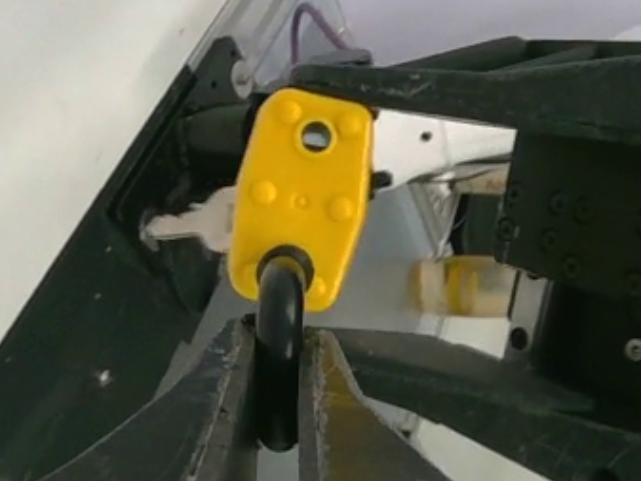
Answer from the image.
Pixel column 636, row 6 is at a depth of 0.763 meters.
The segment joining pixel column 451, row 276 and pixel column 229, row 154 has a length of 0.498 meters.
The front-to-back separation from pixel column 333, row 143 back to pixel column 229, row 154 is 0.400 meters.
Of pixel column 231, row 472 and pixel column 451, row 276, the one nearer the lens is pixel column 231, row 472.
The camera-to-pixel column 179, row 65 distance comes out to 0.603 meters.
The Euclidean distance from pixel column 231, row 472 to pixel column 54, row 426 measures 0.426 meters.
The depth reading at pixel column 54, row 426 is 0.480 meters.
